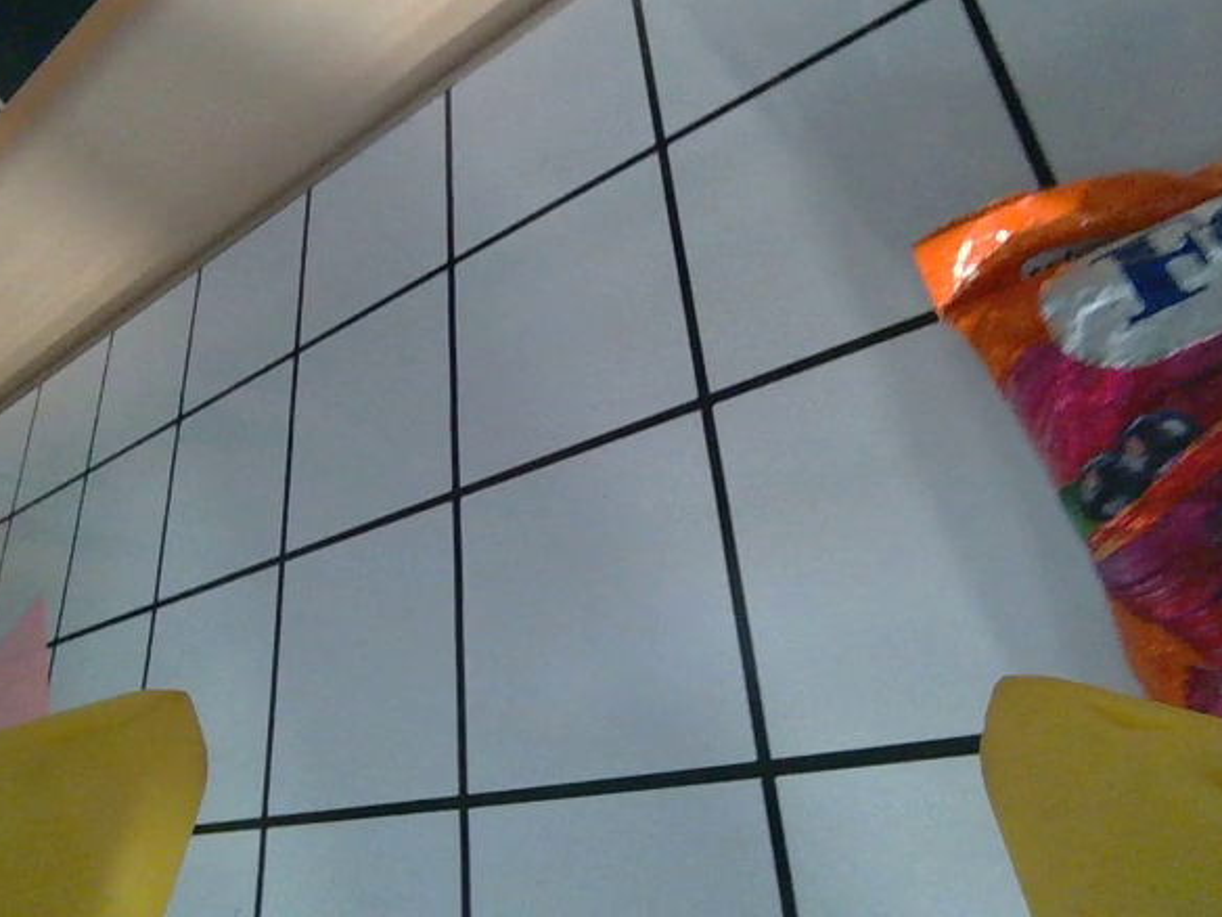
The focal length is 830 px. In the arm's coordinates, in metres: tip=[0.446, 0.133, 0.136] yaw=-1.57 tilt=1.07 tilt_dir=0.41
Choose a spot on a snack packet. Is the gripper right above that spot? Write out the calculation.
Snack packet: pixel (1137, 438)
Going straight down, the gripper lands at: (913, 777)
Error right in the image ≈ 0.060 m
Error up in the image ≈ 0.054 m
Image right, in the arm's axes = (cos(yaw), sin(yaw)) = (cos(-1.57), sin(-1.57)) = (0.001, -1.000)
Image up, in the arm's axes = (-sin(yaw), cos(yaw)) = (1.000, 0.001)
Move = error right * image right + error up * image up = 0.060 * (0.001, -1.000) + 0.054 * (1.000, 0.001) = (0.054, -0.060) m
Target = tip + move = (0.446, 0.133) + (0.054, -0.060) = (0.500, 0.073) m
Distance to move = sqrt(0.054^2 + (-0.060)^2) = 0.081 m
Lined up (within 0.02 m)? 0.081 >= 0.02, so no
